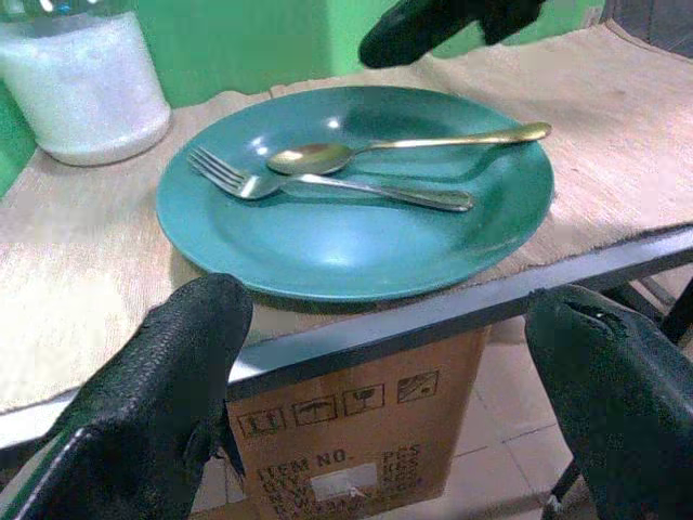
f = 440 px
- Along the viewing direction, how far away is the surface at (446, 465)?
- 71.3 cm
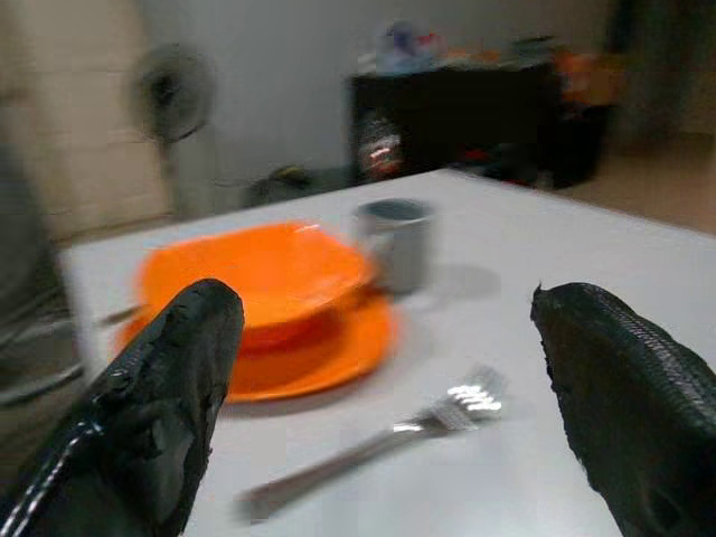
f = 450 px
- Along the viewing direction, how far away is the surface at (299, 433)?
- 32.5 cm
